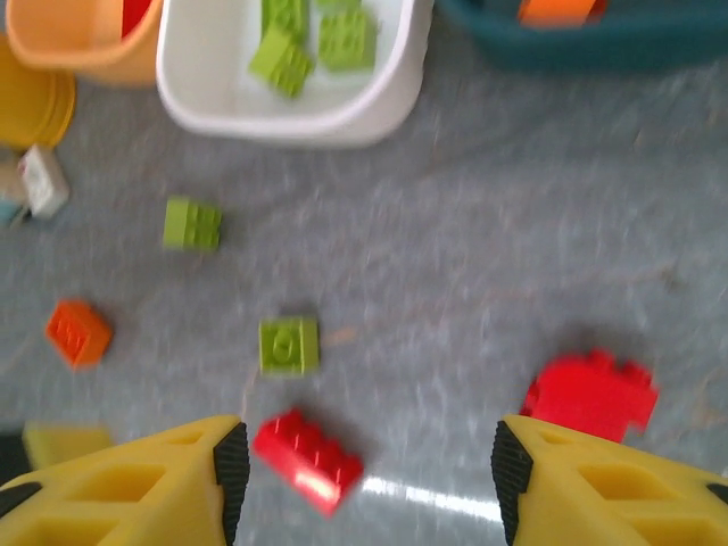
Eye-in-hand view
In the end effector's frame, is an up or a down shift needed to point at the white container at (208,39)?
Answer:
Move up.
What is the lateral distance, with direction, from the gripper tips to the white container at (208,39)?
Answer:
Should be 4.1 inches left.
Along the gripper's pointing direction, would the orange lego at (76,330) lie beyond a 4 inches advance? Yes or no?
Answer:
Yes.
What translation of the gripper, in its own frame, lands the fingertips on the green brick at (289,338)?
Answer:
It's 2.0 inches left, 3.4 inches down and 6.3 inches forward.
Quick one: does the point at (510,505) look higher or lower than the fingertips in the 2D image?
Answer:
The point at (510,505) is lower in the 2D image.
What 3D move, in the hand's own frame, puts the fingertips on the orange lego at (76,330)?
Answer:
The fingertips will meet the orange lego at (76,330) after a gripper-frame move of 9.2 inches left, 5.0 inches down and 9.0 inches forward.
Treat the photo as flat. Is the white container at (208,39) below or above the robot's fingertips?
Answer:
In the photo, the white container at (208,39) is above the robot's fingertips.
